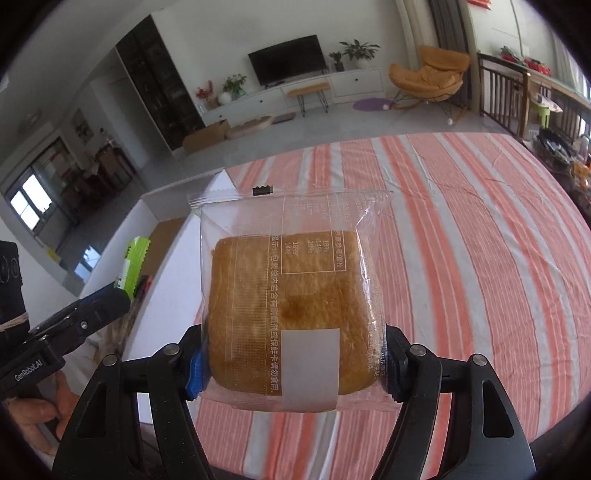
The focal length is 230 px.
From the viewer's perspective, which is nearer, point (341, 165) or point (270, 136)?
point (341, 165)

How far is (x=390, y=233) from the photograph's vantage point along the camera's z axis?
306mm

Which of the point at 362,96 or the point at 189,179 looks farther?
the point at 362,96

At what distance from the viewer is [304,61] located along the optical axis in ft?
6.770

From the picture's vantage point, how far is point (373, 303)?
82mm

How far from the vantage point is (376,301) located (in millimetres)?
83

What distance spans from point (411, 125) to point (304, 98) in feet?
4.375

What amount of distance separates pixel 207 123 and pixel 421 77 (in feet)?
8.771

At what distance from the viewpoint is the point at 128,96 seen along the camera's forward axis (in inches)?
98.22

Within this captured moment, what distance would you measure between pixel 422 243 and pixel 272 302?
10.61 inches

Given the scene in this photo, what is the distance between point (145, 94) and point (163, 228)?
10.867 feet

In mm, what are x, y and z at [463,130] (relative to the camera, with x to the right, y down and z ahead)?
(1390, -922, 1287)

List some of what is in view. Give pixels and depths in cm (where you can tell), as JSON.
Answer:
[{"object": "striped tablecloth", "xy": [462, 229], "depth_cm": 26.6}, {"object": "clear-wrapped cake", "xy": [292, 310]}]

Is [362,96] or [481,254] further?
[362,96]

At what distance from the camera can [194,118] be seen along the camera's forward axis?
104.04 inches

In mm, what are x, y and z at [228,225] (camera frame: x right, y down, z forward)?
(-28, -8, 97)

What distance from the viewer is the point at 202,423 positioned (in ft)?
0.646

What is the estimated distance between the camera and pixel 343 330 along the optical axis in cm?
7.7
